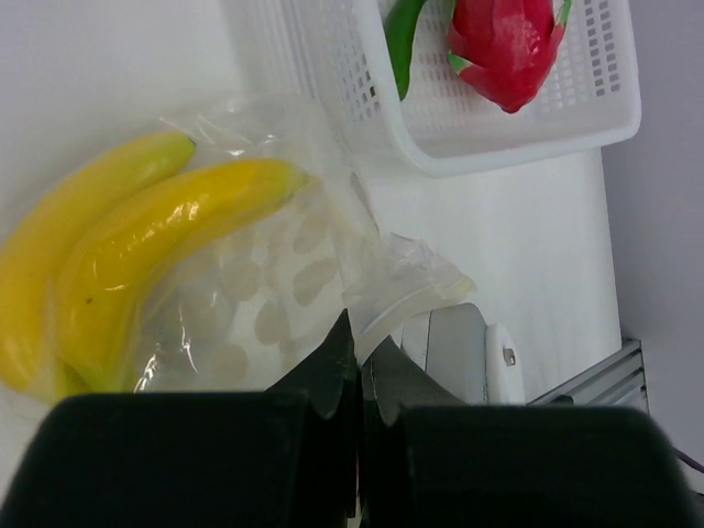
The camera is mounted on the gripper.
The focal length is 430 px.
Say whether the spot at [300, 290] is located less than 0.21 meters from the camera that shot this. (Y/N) N
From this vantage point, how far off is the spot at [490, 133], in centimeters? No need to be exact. 45 centimeters
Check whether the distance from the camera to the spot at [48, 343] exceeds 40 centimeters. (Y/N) N
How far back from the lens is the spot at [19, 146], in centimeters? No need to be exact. 23 centimeters
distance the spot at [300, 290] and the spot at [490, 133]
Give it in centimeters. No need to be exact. 28 centimeters
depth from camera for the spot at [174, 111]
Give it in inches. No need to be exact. 11 inches
